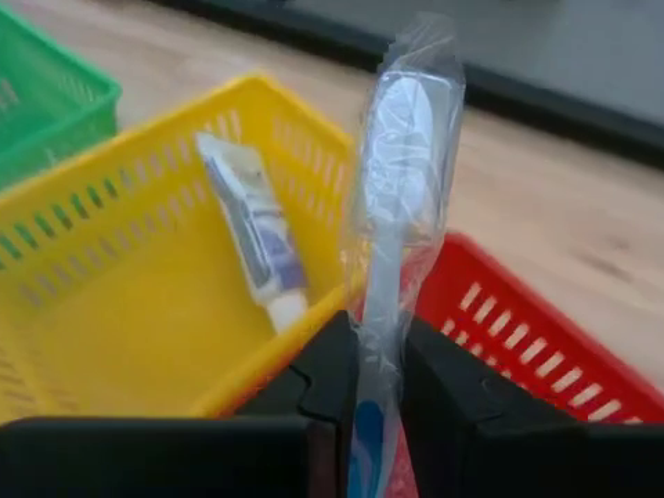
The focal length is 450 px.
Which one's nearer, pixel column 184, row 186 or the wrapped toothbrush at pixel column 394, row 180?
wrapped toothbrush at pixel column 394, row 180
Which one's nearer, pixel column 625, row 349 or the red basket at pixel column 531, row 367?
red basket at pixel column 531, row 367
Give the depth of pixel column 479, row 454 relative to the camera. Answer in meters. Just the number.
0.056
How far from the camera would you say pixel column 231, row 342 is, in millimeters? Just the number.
191
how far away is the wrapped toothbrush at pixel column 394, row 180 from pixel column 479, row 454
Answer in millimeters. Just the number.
55
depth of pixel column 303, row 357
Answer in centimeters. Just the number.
7.9
